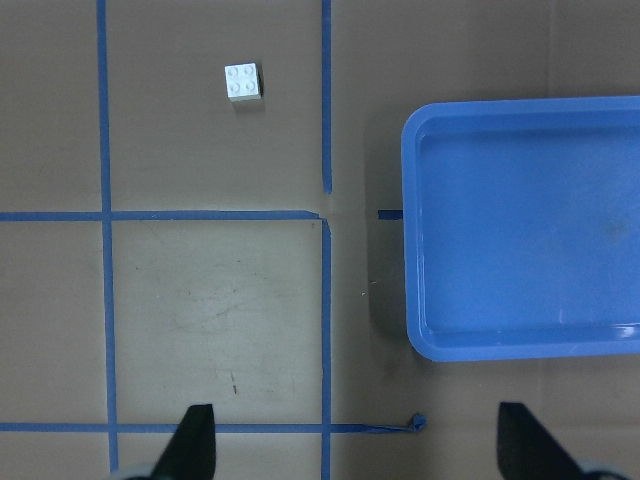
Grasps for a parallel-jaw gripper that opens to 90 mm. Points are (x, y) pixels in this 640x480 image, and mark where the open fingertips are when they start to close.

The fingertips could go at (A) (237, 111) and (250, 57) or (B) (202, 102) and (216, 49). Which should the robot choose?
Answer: A

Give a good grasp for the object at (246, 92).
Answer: [[219, 87], [269, 81]]

